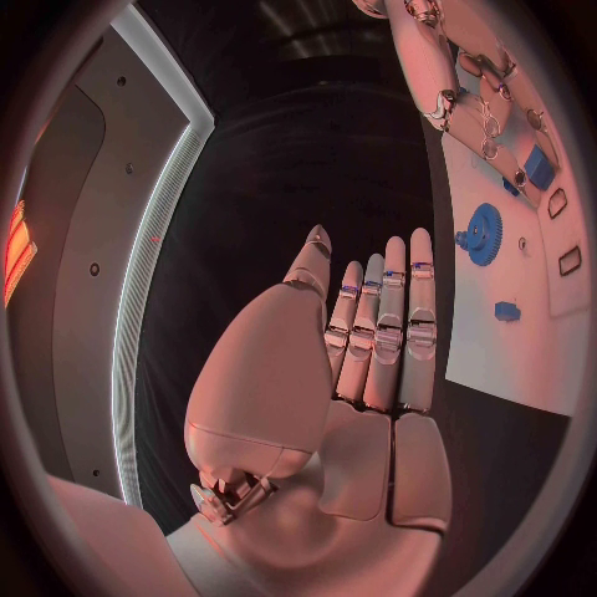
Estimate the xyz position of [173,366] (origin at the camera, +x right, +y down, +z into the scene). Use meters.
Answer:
(-0.722, 0.296, 0.743)

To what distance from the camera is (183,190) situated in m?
1.03

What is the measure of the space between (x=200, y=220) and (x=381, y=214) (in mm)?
964

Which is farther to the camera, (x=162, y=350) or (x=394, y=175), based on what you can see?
(x=162, y=350)

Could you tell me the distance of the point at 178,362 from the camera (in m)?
0.74

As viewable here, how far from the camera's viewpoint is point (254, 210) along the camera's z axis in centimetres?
74.3

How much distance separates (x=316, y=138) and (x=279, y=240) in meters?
0.50

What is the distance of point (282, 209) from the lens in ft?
2.27

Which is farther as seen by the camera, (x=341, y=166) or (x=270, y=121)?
(x=270, y=121)

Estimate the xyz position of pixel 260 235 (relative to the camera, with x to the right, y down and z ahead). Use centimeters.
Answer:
(-19.0, -22.2, 70.4)

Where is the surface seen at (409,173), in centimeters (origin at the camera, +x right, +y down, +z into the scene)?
(43.4, -41.5, 54.5)

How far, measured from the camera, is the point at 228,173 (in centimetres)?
87.6

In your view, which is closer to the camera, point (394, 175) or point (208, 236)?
point (394, 175)

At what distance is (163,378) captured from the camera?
75.1 cm

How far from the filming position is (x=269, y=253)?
2.207 ft

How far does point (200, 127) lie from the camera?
100.9 centimetres

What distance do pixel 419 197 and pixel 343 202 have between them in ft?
1.00

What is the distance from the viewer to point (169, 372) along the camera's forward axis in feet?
2.44

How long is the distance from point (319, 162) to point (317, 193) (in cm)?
15.7

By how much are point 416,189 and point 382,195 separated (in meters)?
0.14

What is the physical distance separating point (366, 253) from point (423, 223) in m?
0.25
